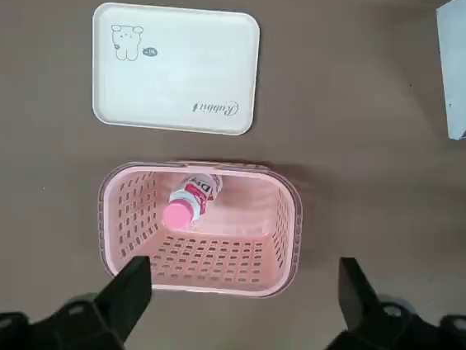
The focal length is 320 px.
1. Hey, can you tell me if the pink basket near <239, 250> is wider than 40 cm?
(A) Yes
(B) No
(B) No
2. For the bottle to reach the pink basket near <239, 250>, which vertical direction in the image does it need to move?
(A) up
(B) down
(B) down
